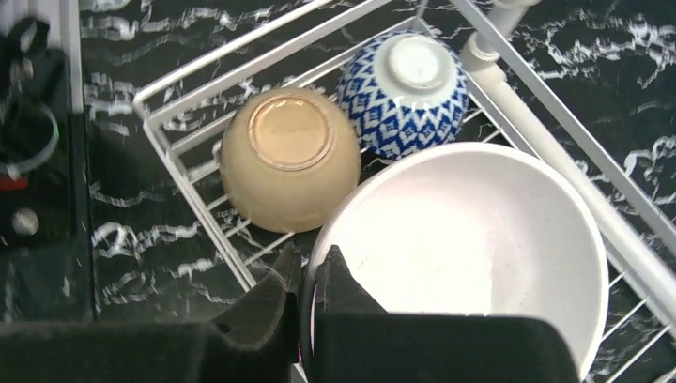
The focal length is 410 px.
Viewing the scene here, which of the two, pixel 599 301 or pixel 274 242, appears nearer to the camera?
pixel 599 301

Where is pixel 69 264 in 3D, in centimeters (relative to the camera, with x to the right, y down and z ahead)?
(-23.0, 6.2, 34.2)

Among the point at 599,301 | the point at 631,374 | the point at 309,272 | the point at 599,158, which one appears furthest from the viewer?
the point at 631,374

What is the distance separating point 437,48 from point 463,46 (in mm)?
144

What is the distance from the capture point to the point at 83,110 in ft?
1.262

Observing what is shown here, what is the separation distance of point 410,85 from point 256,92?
16.8cm

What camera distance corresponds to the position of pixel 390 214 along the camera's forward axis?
0.506 feet

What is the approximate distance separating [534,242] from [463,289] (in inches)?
1.37

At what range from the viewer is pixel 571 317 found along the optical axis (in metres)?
0.149

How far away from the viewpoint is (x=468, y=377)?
0.031 metres

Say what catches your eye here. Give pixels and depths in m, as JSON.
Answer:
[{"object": "white bowl", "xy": [472, 238], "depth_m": 0.166}]

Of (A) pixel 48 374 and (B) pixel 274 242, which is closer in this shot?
(A) pixel 48 374

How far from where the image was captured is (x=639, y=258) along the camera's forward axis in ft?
1.143

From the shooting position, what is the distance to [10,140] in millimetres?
309

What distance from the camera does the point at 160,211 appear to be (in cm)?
36.1

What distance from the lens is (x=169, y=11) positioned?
42.5 cm

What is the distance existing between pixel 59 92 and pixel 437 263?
1.300 feet

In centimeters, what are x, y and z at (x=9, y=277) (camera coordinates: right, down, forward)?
(-27.5, 7.2, 33.3)
